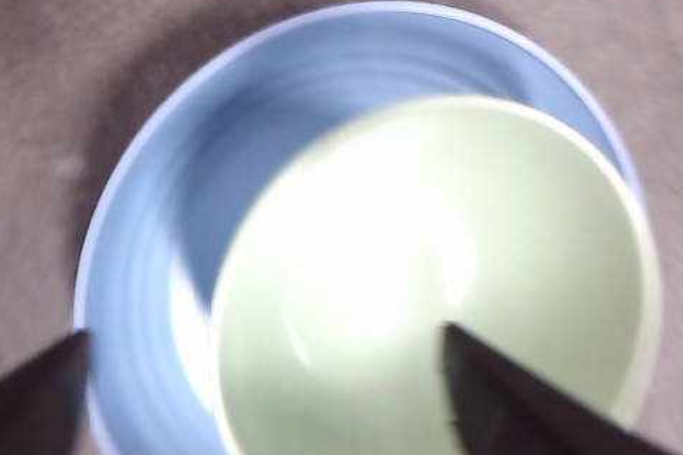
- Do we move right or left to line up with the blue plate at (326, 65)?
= right
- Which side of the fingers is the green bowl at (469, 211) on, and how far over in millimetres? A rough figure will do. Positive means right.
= 69
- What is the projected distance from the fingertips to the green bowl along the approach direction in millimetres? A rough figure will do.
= 105
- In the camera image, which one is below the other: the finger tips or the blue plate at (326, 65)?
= the finger tips
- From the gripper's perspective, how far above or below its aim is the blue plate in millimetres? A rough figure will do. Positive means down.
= -33
